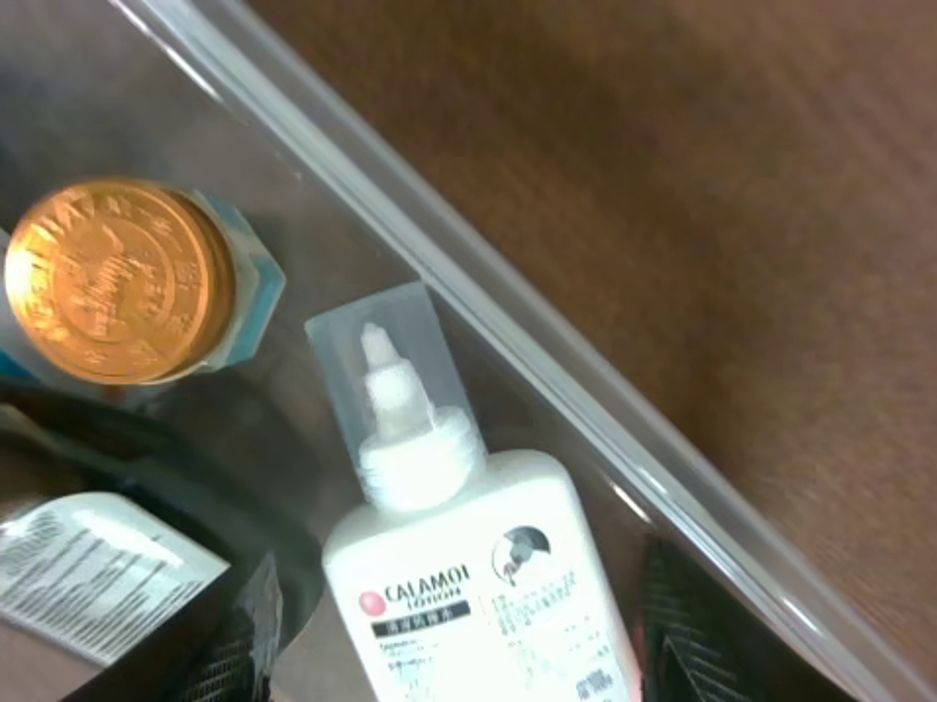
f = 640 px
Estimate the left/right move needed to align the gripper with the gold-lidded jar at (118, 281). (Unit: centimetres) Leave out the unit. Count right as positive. -5.8
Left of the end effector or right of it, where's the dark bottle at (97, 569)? left
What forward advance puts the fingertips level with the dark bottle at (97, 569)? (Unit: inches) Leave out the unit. 0.9
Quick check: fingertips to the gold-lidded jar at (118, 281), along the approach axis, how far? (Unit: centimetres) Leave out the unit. 4.0
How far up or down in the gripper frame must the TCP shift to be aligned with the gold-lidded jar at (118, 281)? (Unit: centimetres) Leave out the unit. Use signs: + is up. 3.4
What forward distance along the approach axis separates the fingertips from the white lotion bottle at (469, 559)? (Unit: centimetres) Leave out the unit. 3.5
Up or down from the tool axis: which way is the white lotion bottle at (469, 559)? down
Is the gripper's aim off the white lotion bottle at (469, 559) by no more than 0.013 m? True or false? false
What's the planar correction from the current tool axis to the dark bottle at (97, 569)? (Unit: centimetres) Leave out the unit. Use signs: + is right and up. [-6.6, -2.0]
